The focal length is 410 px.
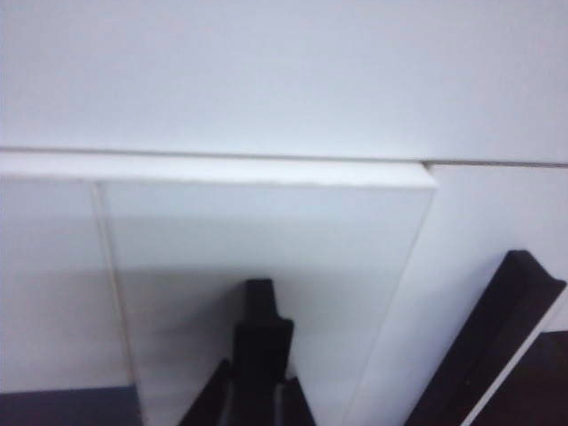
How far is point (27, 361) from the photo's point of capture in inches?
4.10

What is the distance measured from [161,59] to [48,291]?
57 millimetres

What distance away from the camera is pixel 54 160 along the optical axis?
0.251ft

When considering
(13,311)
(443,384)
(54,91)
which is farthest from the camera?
(443,384)

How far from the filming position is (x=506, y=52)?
3.00 inches

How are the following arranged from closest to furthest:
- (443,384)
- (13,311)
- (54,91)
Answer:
(54,91) < (13,311) < (443,384)

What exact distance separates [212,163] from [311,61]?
27 mm

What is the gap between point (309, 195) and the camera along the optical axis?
0.085m

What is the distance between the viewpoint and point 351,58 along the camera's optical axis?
0.073 meters

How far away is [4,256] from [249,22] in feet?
0.218

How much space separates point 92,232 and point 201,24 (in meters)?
0.045

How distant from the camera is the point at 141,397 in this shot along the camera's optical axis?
11.9 centimetres

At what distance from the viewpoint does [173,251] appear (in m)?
0.087

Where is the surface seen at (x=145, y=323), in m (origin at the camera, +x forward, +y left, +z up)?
(0.100, 0.034, -0.027)

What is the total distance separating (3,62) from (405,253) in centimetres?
8.8

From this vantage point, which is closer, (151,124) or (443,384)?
(151,124)

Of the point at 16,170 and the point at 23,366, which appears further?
the point at 23,366

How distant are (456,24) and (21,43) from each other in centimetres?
7.2

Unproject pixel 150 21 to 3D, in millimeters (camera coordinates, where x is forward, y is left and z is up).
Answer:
(65, 21, 30)

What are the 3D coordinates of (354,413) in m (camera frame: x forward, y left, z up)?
(0.147, -0.026, -0.072)

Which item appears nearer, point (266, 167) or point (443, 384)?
point (266, 167)

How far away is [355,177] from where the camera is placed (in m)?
0.086

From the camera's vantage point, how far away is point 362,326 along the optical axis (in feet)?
0.376
